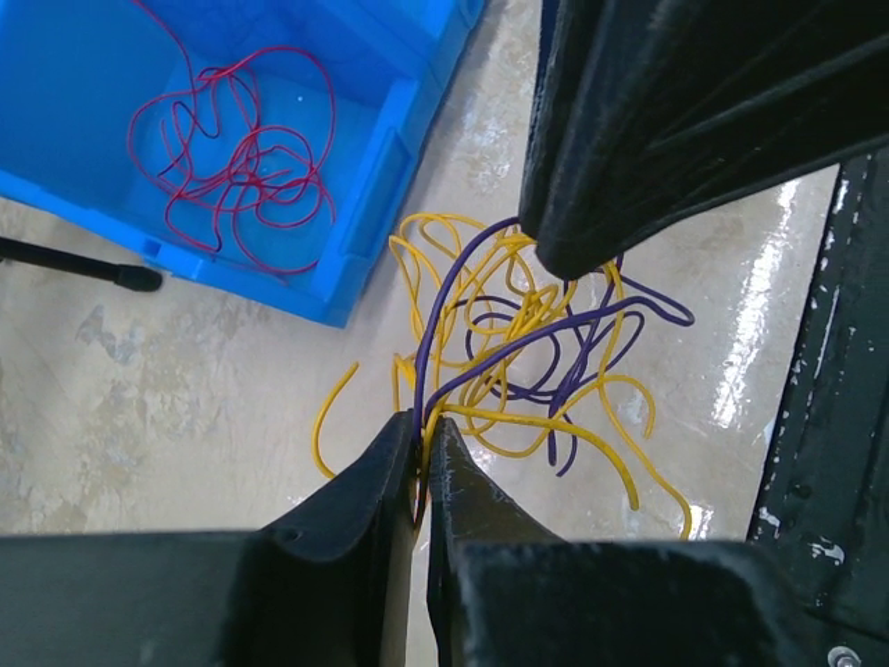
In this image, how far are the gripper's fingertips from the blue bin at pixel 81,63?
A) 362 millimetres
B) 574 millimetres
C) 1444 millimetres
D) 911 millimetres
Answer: A) 362 millimetres
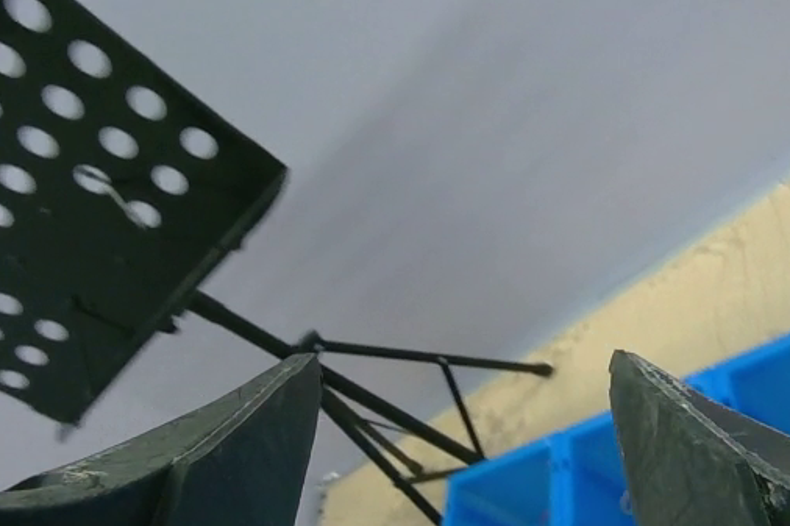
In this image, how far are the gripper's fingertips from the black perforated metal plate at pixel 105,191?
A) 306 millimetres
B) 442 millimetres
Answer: B) 442 millimetres
